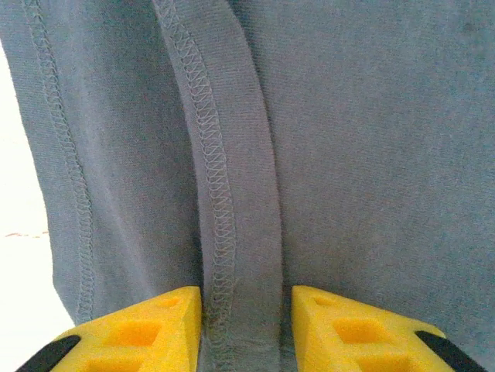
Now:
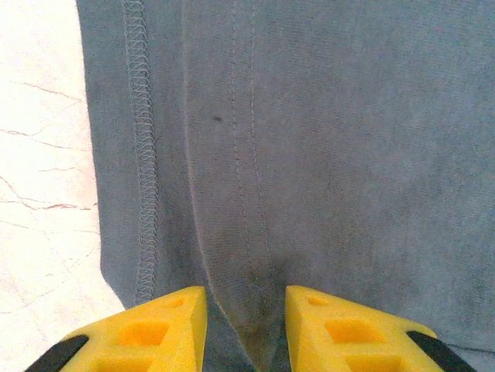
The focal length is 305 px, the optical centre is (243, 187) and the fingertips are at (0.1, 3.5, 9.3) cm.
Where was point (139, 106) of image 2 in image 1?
[61, 136]
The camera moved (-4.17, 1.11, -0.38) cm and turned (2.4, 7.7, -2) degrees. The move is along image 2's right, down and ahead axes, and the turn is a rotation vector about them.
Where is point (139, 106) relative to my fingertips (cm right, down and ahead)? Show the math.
Match in image 1: (61, 136)
Lens distortion: small
Corrected for the turn = (61, 136) rotated by (-2.4, -7.7, 2) degrees = (4, 137)
Disparity in x = 4 − 139 = -135 px
Pixels from centre = 4 − 243 = -239 px
Depth = (focal length × move right − pixels from centre × move ahead) / disparity = (305 × (-4.17) − (-239) × (-0.38)) / (-135) = (-1271.85 − 90.82) / (-135) = -1362.67 / (-135) = 10.1 cm
Right of the camera = (x − centre x) × depth / focal length = (139 − 243) × 10.1 / 305 = -3.4 cm
Down from the camera = (y − centre y) × depth / focal length = (106 − 187) × 10.1 / 305 = -2.7 cm
Offset = (right, down, depth) − fingertips = (-3.4, -2.7, 10.1) − (0.1, 3.5, 9.3) = (-3.5, -6.2, 0.8) cm
Would closing now pinch that exact spot? no
